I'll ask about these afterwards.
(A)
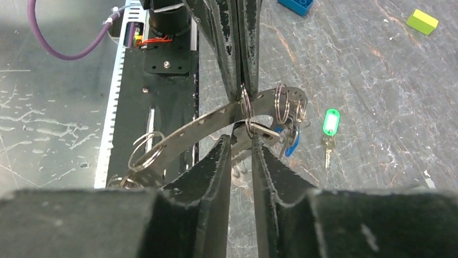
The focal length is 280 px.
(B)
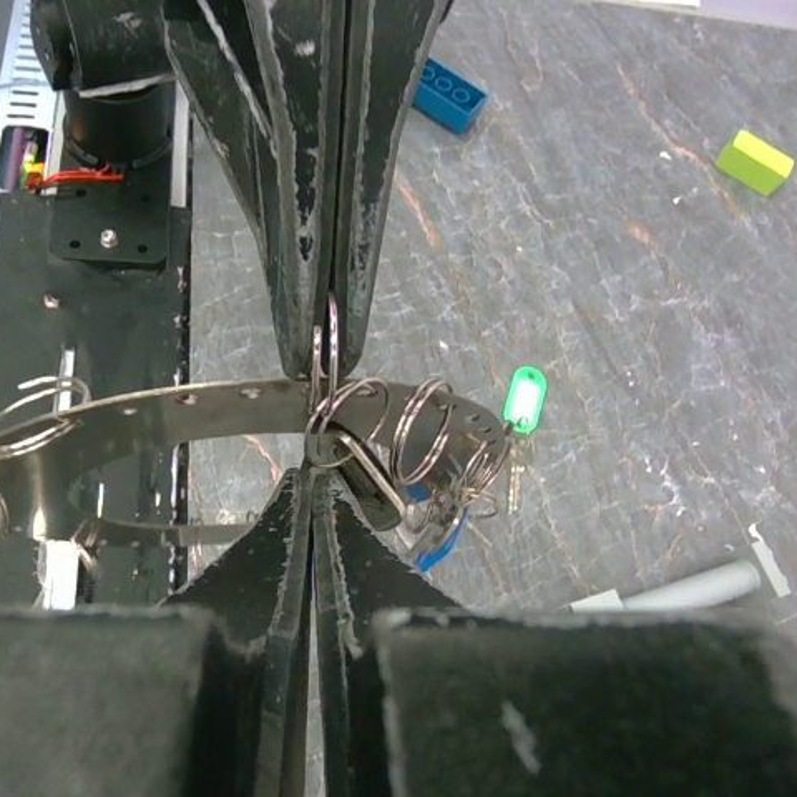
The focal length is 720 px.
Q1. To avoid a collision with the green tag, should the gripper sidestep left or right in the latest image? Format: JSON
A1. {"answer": "left"}

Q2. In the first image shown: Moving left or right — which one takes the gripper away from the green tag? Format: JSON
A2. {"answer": "left"}

